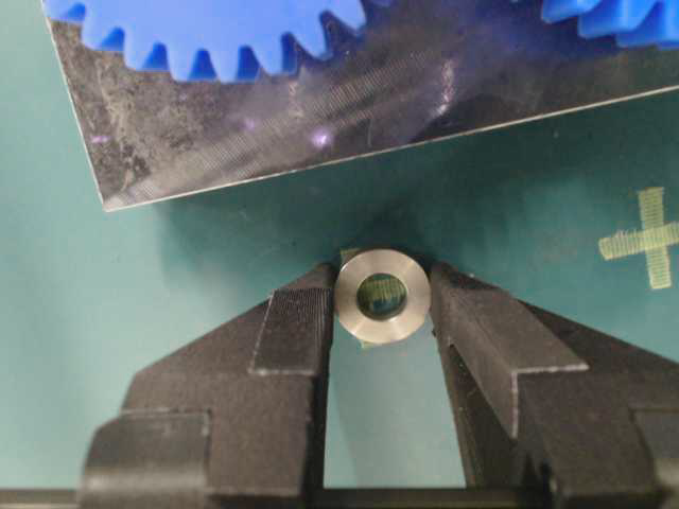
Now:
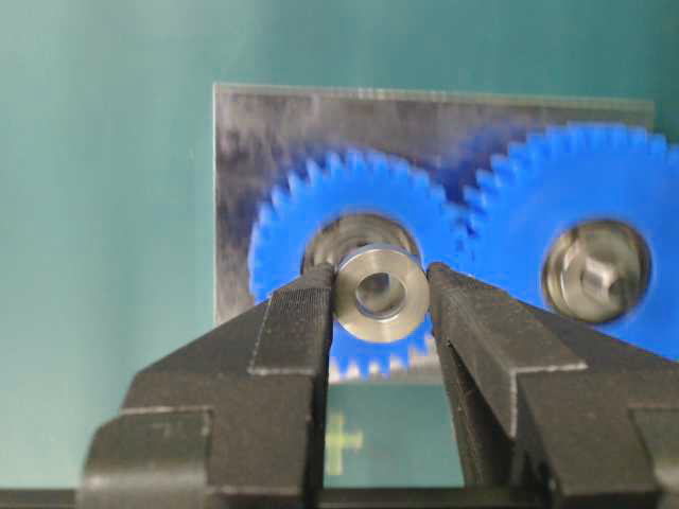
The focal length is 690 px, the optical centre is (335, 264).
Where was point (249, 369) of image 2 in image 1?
on the gripper
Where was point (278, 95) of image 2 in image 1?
out of view
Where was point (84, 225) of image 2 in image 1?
out of view
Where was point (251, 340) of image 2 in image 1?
on the gripper
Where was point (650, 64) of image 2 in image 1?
out of view
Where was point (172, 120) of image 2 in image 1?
out of view
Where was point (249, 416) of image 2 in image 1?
on the gripper
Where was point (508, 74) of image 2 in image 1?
out of view
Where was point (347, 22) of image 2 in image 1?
out of view
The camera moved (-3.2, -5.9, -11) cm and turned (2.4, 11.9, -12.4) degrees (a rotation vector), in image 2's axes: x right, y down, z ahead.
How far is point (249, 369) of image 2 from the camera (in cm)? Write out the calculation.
In image 1: it moves with the camera, so can't triangulate
Depth: about 9.2 cm
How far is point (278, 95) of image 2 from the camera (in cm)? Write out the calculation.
In image 1: out of view, so can't triangulate
Depth: about 22.2 cm
